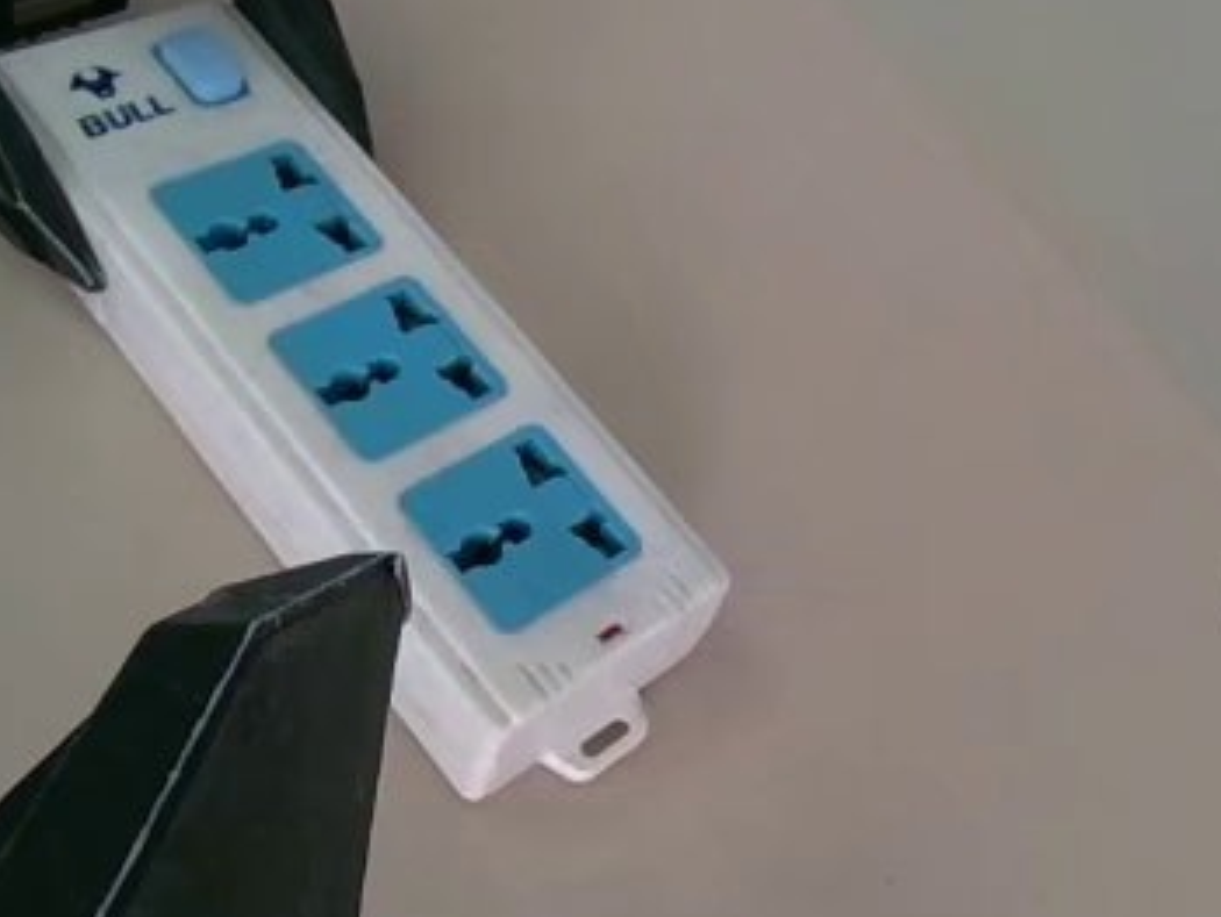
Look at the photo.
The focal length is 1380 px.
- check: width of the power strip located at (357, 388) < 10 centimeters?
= Yes.
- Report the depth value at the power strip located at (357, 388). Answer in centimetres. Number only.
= 25.4
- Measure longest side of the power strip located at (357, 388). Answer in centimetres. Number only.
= 17.9
